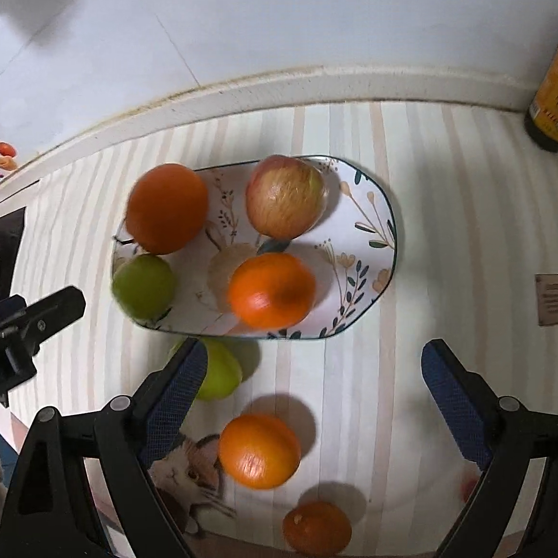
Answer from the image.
[request] Before the grasp: does the small orange at <272, 290> fit within a 11 cm grip aperture?
[reply] yes
[request] Confirm or deny: the red apple at <286, 196> is wider than 3 cm.
[reply] yes
[request] How far apart, point to point, are the green fruit at <144, 287> and the patterned plate at <373, 242>?
[reply] About 18.8 cm.
[request] the depth at the green fruit at <144, 287>?
[reply] Estimated at 21.1 cm.
